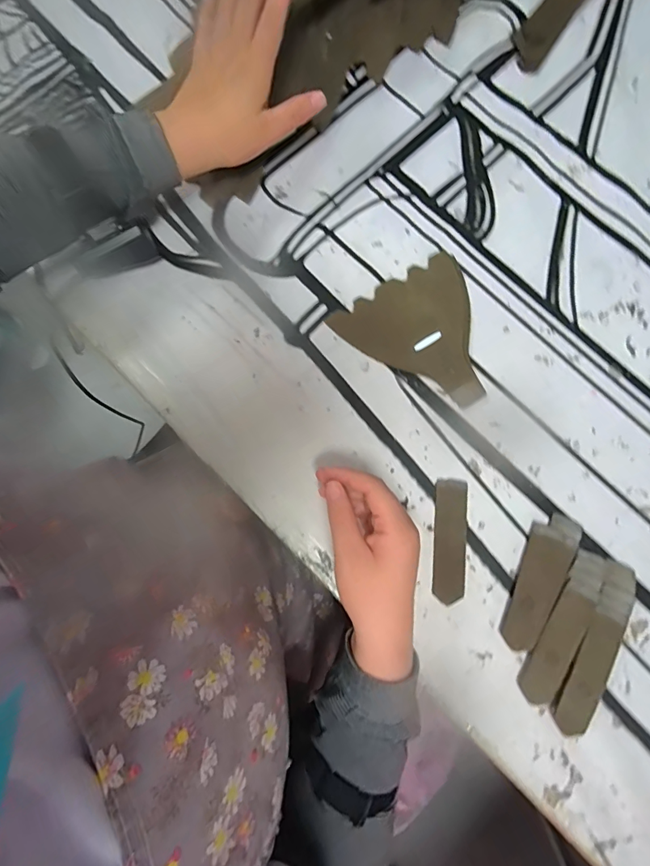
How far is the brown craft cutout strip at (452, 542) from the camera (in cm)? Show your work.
Edge pixels: (452, 479), (448, 606)
Actual size ≈ 11.3 cm
Apparent size = √((452 - 448)² + (606 - 479)²) = 127 px
Focal length ≈ 420 px
Depth = focal length · actual size / apparent size = 420 · 11.3 / 127 = 37.4 cm
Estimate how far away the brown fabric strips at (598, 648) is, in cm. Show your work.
Edge pixels: (628, 568), (565, 736)
Actual size ≈ 15.0 cm
Apparent size = √((628 - 565)² + (736 - 568)²) = 179 px
Depth = focal length · actual size / apparent size = 420 · 15.0 / 179 = 35.2 cm
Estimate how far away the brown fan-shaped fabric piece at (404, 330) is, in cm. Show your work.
Edge pixels: (394, 279), (464, 408)
Actual size ≈ 14.2 cm
Apparent size = √((464 - 394)² + (408 - 279)²) = 147 px
Depth = focal length · actual size / apparent size = 420 · 14.2 / 147 = 40.6 cm
